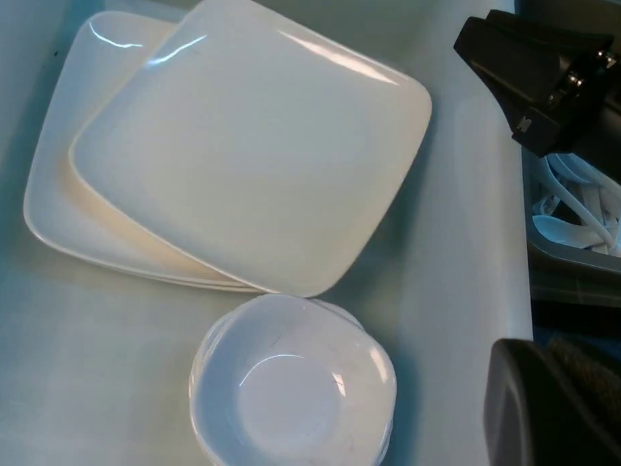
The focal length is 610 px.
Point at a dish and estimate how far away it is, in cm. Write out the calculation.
Position in the image: (247, 149)
Edges: (129, 80), (385, 211)
Apparent size = √((385 - 129)² + (211 - 80)²) = 288 px
Real size ≈ 23.7 cm
Depth = focal length × real size / apparent size = 610 × 23.7 / 288 = 50.2 cm
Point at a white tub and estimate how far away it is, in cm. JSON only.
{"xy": [31, 345], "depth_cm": 43.6}
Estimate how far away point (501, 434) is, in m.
0.106
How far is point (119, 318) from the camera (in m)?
0.456
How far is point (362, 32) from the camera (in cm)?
58.5
